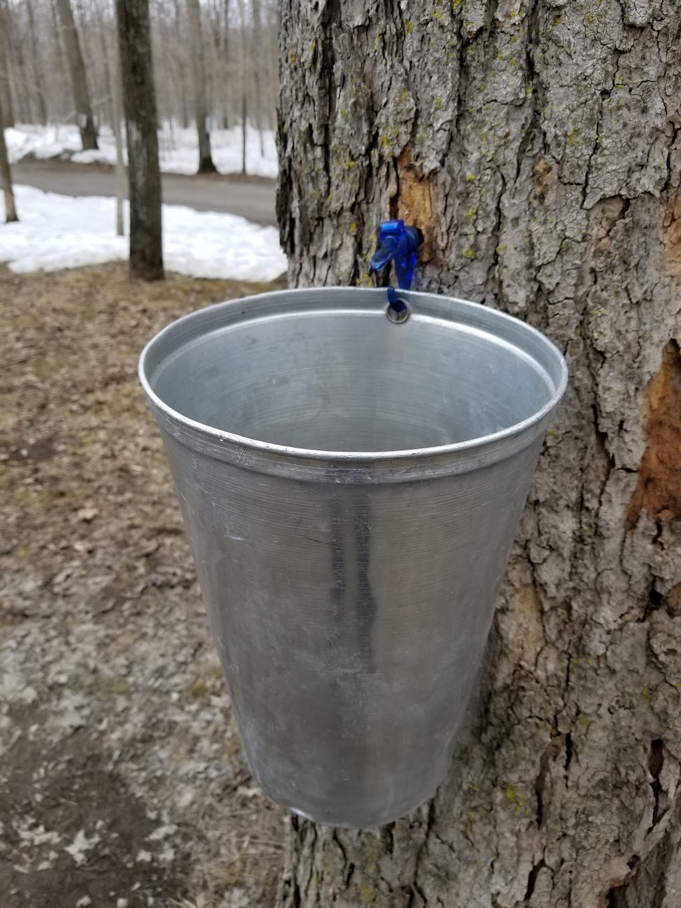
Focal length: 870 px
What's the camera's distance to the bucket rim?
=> approximately 51.8 centimeters
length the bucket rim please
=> approximately 25.5 centimeters
